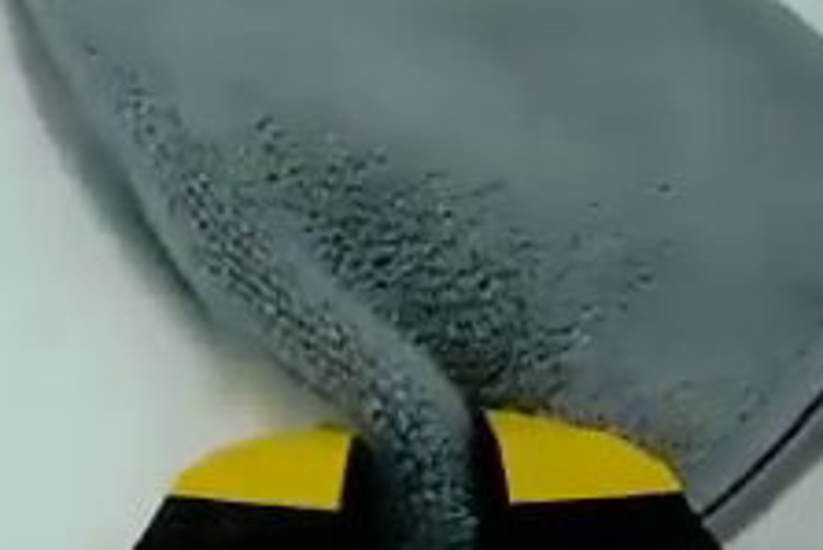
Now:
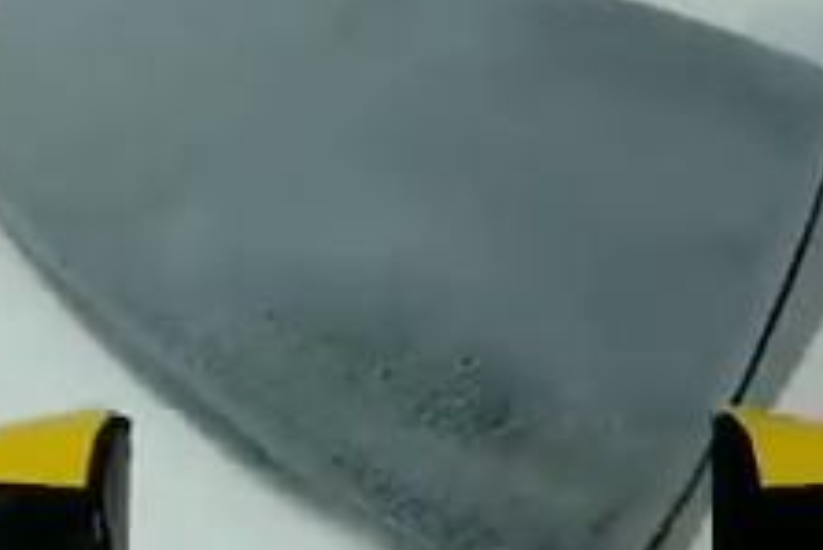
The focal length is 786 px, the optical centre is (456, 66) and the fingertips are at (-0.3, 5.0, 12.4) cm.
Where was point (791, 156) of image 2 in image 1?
out of view
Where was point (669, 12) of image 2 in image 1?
[803, 22]
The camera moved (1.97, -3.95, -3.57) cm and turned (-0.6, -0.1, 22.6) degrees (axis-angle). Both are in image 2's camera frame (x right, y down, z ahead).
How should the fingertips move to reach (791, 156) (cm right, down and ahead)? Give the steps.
In image 1: out of view, so can't triangulate
Depth ≈ 22.1 cm
Right of the camera ≈ 10.1 cm
Down from the camera ≈ 2.7 cm
Offset = (right, down, depth) - fingertips = (10.1, 2.7, 22.1) - (-0.3, 5.0, 12.4) = (10.4, -2.3, 9.7) cm
Is that point where the fingertips would close? no
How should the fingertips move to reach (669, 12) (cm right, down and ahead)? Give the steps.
In image 1: (803, 22)
Lens distortion: too large to triangulate
Depth ≈ 28.2 cm
Right of the camera ≈ 7.9 cm
Down from the camera ≈ -2.0 cm
Offset = (right, down, depth) - fingertips = (7.9, -2.0, 28.2) - (-0.3, 5.0, 12.4) = (8.2, -7.0, 15.8) cm
Is that point where the fingertips would close? no
